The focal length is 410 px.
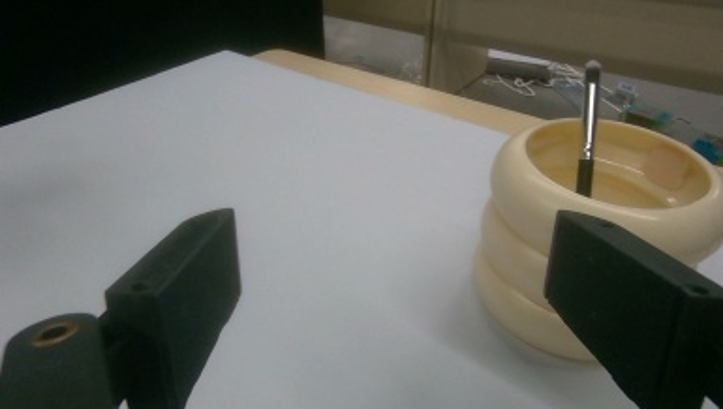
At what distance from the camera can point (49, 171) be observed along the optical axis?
37.6 centimetres

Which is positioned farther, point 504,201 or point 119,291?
point 504,201

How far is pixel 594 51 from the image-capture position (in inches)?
55.16

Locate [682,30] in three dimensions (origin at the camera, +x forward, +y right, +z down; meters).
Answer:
(1.224, 0.958, -0.519)

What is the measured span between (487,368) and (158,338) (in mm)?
198

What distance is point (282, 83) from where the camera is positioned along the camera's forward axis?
0.53m

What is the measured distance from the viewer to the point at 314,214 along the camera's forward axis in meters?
0.32

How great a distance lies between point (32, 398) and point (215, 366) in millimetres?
193

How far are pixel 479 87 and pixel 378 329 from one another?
81.17 inches

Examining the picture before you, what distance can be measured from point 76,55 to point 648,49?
5.195 ft

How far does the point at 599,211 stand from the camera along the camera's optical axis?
0.17 m

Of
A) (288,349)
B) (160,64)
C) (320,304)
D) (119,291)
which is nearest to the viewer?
(119,291)

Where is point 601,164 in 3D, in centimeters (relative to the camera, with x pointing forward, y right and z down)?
(23.8, 13.9, -2.3)

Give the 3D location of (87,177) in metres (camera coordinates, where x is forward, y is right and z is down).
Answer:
(0.369, -0.253, -0.025)

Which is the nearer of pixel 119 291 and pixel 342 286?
pixel 119 291

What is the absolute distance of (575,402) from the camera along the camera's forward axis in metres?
0.21

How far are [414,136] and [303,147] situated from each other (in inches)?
4.42

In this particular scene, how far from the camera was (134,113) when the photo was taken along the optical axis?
0.47 metres

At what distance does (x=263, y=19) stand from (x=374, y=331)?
1.17m

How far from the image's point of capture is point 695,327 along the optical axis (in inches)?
2.58

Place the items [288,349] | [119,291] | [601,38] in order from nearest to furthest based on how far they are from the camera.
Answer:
[119,291] < [288,349] < [601,38]

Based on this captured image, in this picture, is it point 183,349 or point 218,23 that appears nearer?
point 183,349

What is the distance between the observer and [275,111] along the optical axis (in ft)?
1.52
